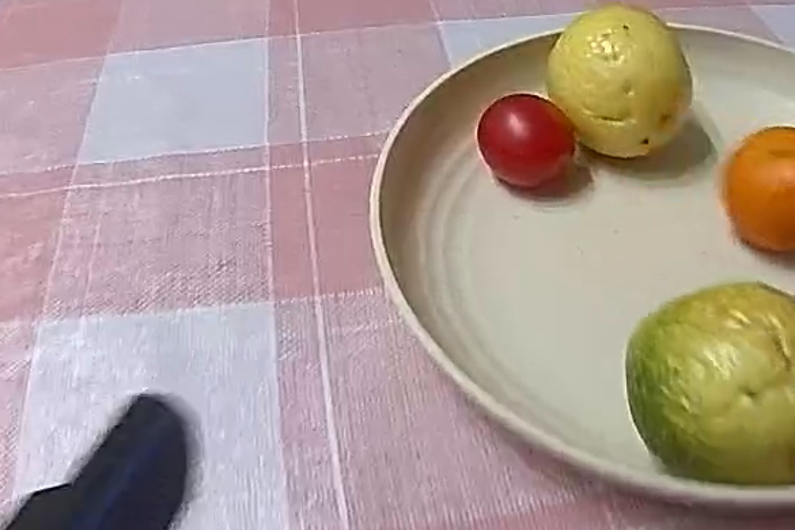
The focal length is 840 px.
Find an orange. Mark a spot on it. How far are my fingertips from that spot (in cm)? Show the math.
Where the fingertips would meet: pixel (513, 386), depth ≈ 13.1 cm
Orange: pixel (782, 188), depth ≈ 23.3 cm
Ahead = object depth - fingertip depth = 23.3 - 13.1 = 10.2 cm
Right of the fingertips ≈ 7.7 cm
Down from the fingertips ≈ -2.9 cm
Straight-line distance = sqrt(ahead^2 + right^2 + down^2) = sqrt(10.2^2 + 7.7^2 + (-2.9)^2) = 13.1 cm
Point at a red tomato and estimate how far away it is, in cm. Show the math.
Location: (527, 140)
Edge pixels: (523, 94), (530, 193)
Size in pixels = sqrt((530 - 523)^2 + (193 - 94)^2) = 99 px
Real size ≈ 3.1 cm
Distance = focal length * real size / size in pixels = 840 * 3.1 / 99 = 26.3 cm
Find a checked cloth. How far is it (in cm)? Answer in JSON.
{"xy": [215, 269], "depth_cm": 23.7}
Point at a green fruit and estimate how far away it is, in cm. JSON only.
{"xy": [734, 385], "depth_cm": 16.0}
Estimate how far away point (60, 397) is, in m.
0.195
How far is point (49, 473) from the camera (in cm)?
17.7
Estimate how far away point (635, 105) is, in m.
0.259
